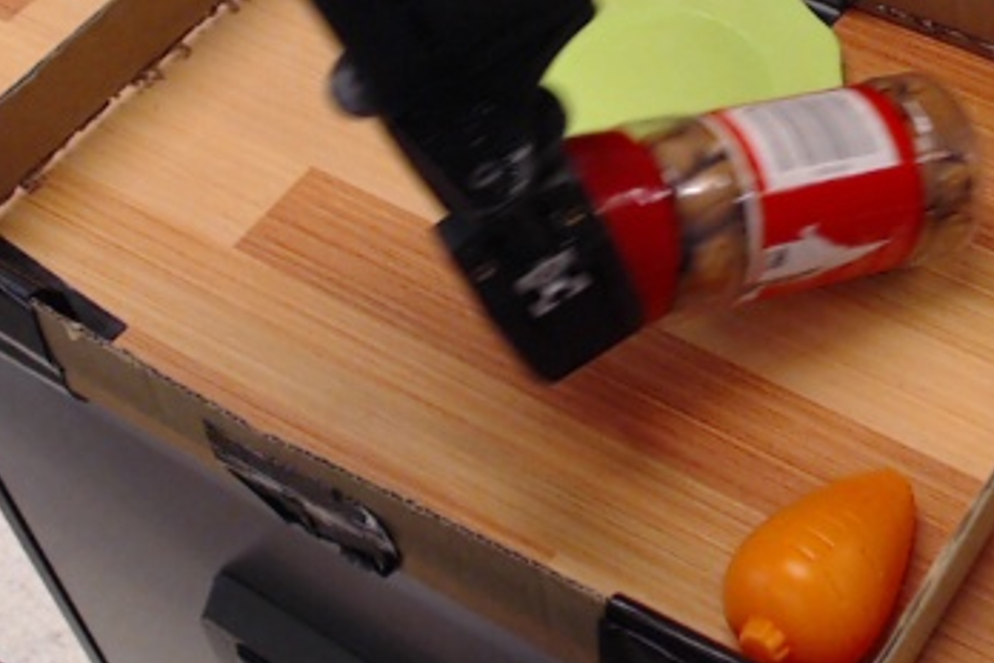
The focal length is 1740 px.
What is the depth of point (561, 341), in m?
0.348
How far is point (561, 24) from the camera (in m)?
0.330
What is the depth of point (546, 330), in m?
0.345
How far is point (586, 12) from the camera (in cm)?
33.3
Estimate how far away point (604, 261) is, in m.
0.343
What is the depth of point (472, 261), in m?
0.318
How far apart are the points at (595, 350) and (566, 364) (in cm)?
0.8
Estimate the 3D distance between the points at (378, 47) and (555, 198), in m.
0.042
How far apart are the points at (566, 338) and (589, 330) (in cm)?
0.5
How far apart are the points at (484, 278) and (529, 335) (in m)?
0.019
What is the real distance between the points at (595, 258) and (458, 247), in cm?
2.7
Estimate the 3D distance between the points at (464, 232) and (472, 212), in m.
0.004
